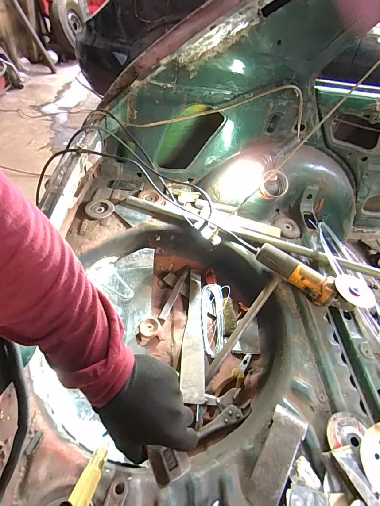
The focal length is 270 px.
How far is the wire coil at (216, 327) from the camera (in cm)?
79.3
